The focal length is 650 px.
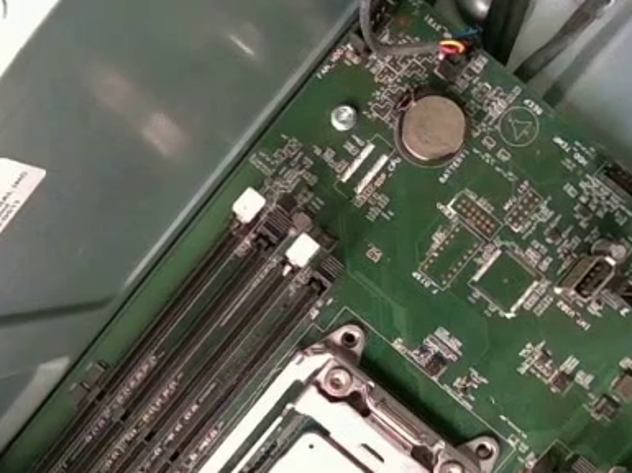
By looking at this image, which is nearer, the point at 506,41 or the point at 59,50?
the point at 59,50

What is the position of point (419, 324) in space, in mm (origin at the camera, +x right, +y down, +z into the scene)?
(33, 28, 205)

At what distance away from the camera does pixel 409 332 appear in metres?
0.205

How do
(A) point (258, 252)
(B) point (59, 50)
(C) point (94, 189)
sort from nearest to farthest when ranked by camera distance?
(B) point (59, 50) → (C) point (94, 189) → (A) point (258, 252)

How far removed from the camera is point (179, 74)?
0.420 feet

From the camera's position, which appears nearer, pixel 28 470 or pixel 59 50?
pixel 59 50

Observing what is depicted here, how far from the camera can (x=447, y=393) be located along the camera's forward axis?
0.204m

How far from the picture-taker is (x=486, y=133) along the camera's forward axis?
0.681 ft

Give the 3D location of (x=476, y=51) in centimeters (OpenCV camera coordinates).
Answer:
(5.0, -5.7, 20.9)

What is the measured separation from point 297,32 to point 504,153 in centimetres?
7.6

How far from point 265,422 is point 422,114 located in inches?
4.26

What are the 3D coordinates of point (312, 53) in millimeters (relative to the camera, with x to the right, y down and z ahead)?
(-1, -56, 204)

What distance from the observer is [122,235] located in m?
0.167

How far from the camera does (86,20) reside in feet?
0.285

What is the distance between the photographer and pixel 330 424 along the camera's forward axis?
0.198 metres

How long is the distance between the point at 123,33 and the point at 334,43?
0.121 metres

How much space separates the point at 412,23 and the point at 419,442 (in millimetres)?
131

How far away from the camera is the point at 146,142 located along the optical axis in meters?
0.138

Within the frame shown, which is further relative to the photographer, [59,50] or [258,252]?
[258,252]

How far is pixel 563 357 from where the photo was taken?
8.02 inches

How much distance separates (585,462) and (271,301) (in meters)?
0.105

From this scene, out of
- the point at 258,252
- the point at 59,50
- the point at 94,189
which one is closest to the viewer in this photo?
the point at 59,50

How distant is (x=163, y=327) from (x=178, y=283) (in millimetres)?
15
